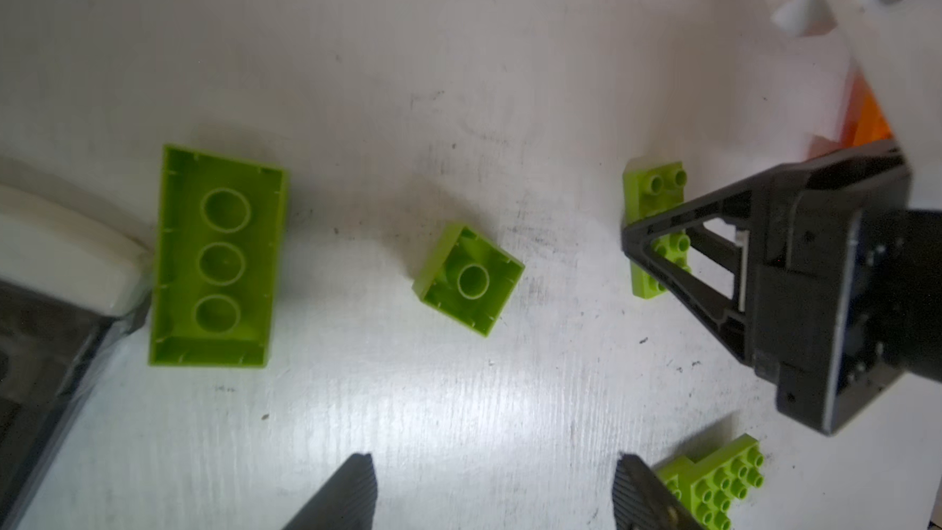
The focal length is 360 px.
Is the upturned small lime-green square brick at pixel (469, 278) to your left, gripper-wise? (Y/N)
Y
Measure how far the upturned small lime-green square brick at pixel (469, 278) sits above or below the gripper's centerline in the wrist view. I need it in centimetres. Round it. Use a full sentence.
Viewed through the wrist-mounted camera, the upturned small lime-green square brick at pixel (469, 278) is displaced vertically from the gripper's boresight by 2 centimetres up.
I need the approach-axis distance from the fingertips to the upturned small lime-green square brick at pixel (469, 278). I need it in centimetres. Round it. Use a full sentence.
Only counting the approach direction, the upturned small lime-green square brick at pixel (469, 278) is forward of the fingertip plane by 6 centimetres.
